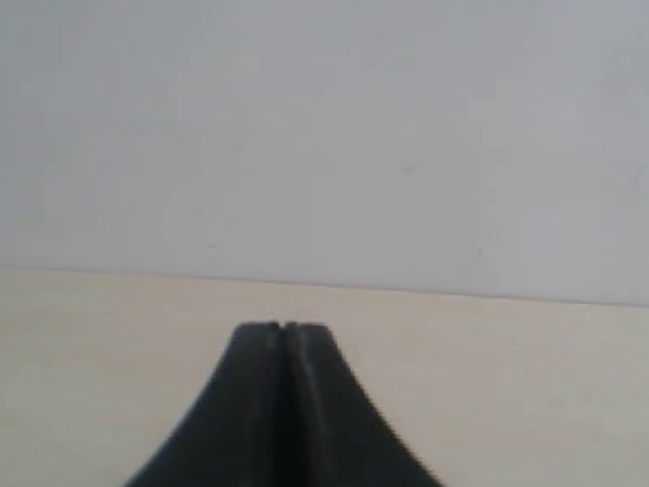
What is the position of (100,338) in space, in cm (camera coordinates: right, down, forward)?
(-18.4, 7.7, 67.3)

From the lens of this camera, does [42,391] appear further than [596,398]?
No

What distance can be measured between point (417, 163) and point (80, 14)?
31.9 centimetres

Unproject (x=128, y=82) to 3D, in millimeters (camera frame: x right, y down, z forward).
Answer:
(-168, -138, 684)

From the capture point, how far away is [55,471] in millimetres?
540

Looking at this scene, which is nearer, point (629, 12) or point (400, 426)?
point (400, 426)

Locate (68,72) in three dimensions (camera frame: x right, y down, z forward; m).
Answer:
(-0.218, -0.145, 0.677)

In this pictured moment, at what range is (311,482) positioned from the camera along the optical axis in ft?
0.26

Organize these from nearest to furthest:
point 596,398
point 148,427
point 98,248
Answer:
point 148,427 → point 596,398 → point 98,248

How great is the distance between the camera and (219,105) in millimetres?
698

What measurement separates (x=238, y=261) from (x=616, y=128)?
1.182 ft

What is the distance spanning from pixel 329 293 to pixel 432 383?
0.488ft

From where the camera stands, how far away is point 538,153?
2.417ft

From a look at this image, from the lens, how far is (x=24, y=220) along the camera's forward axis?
740 mm

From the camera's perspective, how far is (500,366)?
0.70 metres

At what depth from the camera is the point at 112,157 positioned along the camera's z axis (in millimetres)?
716

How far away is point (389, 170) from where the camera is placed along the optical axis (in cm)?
73.6

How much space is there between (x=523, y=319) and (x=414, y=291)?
0.334ft

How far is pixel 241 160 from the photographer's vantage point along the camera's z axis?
72.4 cm

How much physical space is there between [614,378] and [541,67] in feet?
0.87

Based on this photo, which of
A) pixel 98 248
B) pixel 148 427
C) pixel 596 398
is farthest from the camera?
pixel 98 248

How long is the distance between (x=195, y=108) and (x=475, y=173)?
0.26 m

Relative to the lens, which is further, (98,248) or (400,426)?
(98,248)
